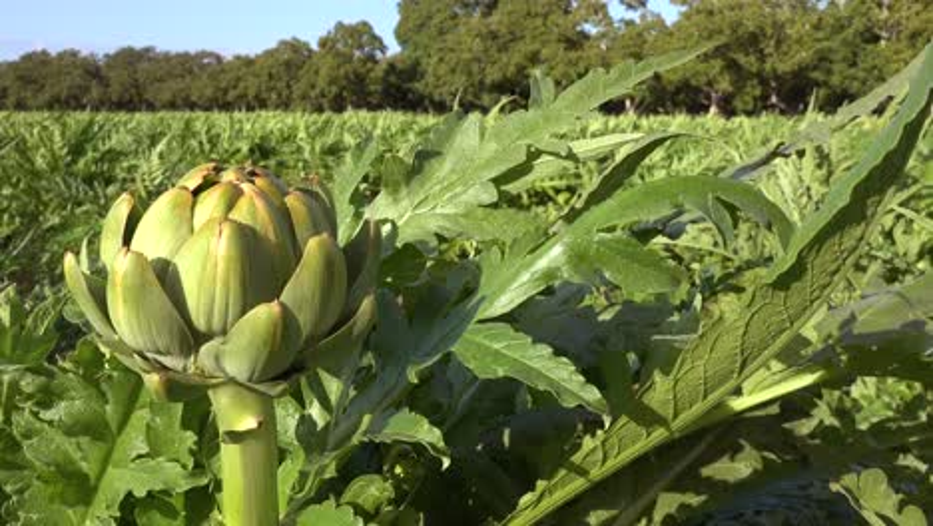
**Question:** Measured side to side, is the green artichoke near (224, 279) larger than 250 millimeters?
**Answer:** no

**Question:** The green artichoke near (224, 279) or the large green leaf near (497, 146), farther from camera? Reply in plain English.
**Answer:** Measured from the camera, the farther of the green artichoke near (224, 279) and the large green leaf near (497, 146) is the large green leaf.

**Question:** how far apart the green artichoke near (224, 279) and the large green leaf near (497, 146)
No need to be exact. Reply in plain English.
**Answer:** The straight-line distance between the green artichoke near (224, 279) and the large green leaf near (497, 146) is 0.24 meters.

